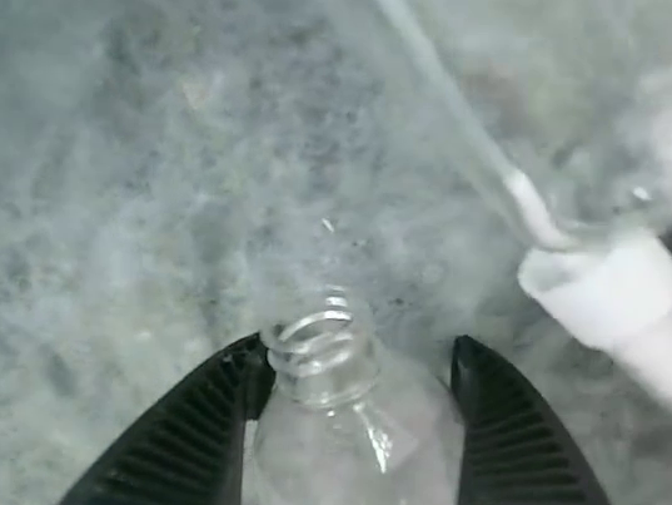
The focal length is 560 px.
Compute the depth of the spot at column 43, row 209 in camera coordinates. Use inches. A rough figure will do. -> 4 inches.
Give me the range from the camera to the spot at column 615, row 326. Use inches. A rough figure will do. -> 4 inches.
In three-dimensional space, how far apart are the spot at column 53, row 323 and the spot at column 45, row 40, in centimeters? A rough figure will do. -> 6 centimeters.
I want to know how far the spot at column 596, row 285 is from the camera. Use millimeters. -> 100 millimeters.
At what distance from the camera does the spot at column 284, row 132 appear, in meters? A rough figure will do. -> 0.11 meters.
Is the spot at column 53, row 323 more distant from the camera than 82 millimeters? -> Yes.
